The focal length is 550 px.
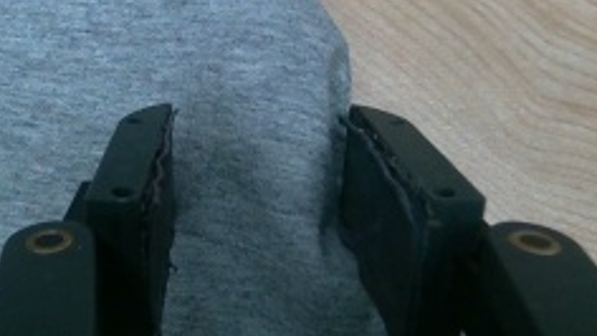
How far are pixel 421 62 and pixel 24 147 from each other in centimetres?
8.3

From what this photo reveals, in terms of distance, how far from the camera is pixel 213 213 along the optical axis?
0.300 feet

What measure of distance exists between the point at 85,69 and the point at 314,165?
0.142 ft

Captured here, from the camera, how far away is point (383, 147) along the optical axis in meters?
0.085

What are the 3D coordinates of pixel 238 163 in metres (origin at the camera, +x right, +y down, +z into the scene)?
(-0.010, -0.001, 0.091)

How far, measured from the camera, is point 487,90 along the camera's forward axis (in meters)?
0.123

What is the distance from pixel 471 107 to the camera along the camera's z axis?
123 millimetres

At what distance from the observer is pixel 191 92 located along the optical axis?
9.2 centimetres

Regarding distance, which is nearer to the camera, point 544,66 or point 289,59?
point 289,59

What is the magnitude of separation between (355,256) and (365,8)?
2.22 inches

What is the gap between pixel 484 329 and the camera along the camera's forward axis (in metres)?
0.069

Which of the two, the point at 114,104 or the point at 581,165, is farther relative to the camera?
the point at 581,165

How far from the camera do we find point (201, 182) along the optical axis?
0.300 feet

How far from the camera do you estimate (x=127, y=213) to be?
6.5cm

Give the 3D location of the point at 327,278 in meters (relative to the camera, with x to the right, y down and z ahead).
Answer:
(0.004, 0.018, 0.093)

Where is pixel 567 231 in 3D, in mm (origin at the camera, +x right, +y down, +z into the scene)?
(54, 12, 123)

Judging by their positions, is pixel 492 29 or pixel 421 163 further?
pixel 492 29

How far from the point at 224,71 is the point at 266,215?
25 mm

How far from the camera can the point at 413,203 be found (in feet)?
0.246

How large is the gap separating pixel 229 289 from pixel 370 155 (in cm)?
3.1
